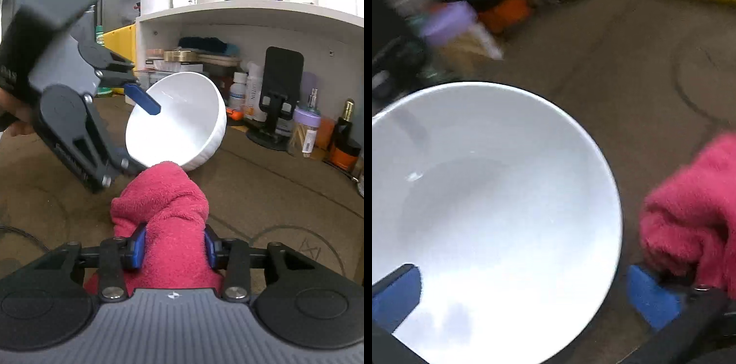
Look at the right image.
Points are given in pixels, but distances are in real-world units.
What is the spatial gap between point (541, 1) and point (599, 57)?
14.1cm

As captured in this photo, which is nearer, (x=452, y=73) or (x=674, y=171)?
(x=674, y=171)

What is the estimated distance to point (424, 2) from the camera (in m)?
0.380

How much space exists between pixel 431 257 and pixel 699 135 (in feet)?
0.524

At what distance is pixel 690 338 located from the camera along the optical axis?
7.2cm

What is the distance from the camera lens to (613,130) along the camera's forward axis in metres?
0.227

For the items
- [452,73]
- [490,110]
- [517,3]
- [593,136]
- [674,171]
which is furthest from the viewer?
[517,3]

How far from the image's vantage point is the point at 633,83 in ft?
0.796

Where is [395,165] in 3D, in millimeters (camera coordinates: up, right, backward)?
(7, -70, -150)

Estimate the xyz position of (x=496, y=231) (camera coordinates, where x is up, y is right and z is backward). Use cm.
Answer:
(-2.3, -2.6, -16.4)

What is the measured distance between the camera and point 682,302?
9.1 cm

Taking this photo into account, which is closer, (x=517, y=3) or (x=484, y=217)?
(x=484, y=217)

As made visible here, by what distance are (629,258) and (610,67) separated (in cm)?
14.9

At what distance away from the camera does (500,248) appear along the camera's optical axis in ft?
0.531

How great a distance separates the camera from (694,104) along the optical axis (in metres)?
0.212

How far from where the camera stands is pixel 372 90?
10.58 inches

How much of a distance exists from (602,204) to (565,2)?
0.273m

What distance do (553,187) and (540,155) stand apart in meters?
0.015

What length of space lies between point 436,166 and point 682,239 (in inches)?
4.35

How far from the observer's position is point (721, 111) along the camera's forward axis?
20.1 centimetres

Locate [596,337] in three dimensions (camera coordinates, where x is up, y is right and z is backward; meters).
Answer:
(-0.074, 0.021, -0.160)

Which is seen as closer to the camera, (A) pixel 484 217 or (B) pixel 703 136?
(A) pixel 484 217

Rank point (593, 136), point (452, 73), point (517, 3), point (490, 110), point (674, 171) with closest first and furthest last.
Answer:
point (490, 110) → point (674, 171) → point (593, 136) → point (452, 73) → point (517, 3)
